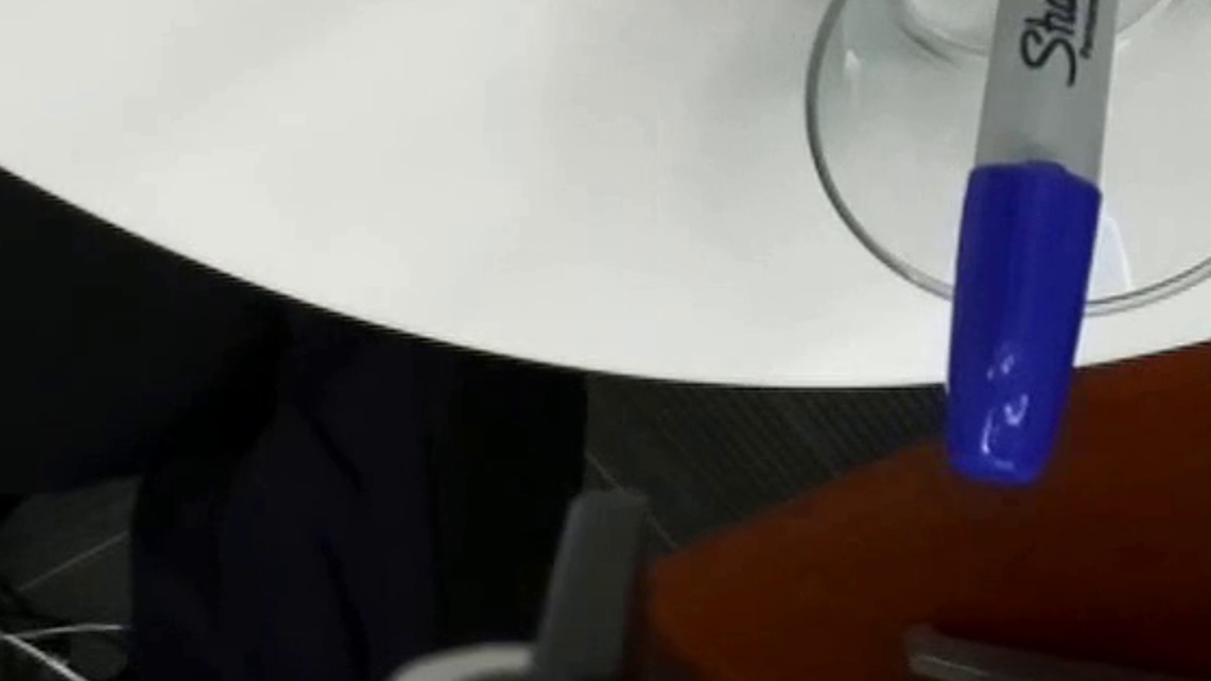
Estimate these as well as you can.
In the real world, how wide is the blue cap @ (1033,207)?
20 mm
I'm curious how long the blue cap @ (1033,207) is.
53 mm
